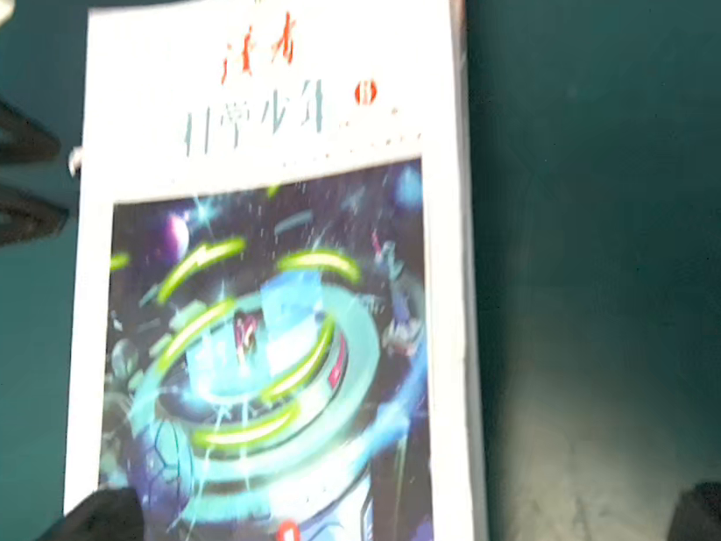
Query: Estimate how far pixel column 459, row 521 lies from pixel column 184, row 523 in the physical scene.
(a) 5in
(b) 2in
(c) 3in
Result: (a)
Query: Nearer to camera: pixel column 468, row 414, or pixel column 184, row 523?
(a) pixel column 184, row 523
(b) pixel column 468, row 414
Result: (b)
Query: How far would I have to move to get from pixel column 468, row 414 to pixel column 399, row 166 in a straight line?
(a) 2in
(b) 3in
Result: (b)
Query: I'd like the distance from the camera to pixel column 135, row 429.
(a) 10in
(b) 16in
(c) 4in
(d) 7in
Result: (a)
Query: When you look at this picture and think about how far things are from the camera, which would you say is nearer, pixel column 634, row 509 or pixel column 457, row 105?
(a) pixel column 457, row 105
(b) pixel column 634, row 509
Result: (b)
